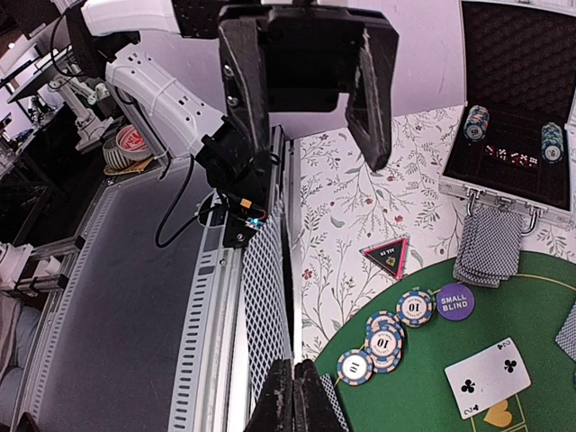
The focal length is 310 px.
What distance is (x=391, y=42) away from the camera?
13.7 cm

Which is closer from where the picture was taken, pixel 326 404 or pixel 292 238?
pixel 326 404

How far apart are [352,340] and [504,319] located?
17.9 centimetres

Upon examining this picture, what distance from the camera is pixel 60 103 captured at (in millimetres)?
2848

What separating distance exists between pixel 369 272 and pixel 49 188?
3683 millimetres

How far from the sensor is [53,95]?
2.76 m

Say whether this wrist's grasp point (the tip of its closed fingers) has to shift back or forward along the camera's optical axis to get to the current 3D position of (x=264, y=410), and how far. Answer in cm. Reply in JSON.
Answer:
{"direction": "back", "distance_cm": 3.0}

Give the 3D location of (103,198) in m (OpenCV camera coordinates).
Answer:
(-0.513, -0.043, 0.741)

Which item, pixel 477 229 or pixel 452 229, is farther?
pixel 452 229

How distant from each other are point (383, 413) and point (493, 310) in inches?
6.60

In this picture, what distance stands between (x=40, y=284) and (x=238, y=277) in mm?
555

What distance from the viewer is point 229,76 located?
157mm

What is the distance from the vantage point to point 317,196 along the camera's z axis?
19.34 inches

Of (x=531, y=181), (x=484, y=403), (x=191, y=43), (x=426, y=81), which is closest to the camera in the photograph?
(x=484, y=403)

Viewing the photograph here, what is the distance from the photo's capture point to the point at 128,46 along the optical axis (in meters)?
0.36

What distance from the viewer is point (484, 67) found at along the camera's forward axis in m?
0.41

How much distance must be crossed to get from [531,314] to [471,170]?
23.2 cm

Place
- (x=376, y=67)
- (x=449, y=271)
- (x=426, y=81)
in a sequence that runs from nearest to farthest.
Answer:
(x=376, y=67) → (x=449, y=271) → (x=426, y=81)

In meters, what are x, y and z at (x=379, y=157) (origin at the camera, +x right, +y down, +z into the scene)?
(0.039, -0.025, 0.128)

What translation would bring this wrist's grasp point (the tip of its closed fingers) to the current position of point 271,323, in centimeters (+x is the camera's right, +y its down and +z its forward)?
(-0.8, -1.4, 1.0)

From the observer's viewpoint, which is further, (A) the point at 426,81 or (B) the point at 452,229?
(A) the point at 426,81

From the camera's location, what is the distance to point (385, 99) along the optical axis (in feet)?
0.42

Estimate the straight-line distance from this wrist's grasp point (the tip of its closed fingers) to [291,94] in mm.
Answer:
153

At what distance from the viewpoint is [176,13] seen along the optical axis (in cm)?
23.5

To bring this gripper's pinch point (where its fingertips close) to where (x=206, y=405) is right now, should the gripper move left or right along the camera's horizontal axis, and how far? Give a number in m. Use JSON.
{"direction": "left", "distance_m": 0.104}

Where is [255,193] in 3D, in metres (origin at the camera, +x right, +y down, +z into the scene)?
(-0.054, -0.033, 0.480)

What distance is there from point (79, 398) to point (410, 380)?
503mm
